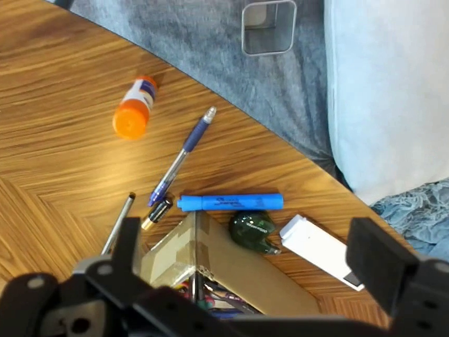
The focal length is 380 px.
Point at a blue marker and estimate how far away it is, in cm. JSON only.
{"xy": [230, 202], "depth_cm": 43.8}
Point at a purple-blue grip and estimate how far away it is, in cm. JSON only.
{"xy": [182, 157], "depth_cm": 42.2}
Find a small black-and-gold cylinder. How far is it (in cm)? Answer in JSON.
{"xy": [157, 212], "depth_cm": 45.8}
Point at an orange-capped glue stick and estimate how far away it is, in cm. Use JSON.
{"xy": [135, 109], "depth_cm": 30.8}
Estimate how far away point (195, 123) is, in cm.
40.4
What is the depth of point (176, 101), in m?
0.39
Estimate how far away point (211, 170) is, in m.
0.43
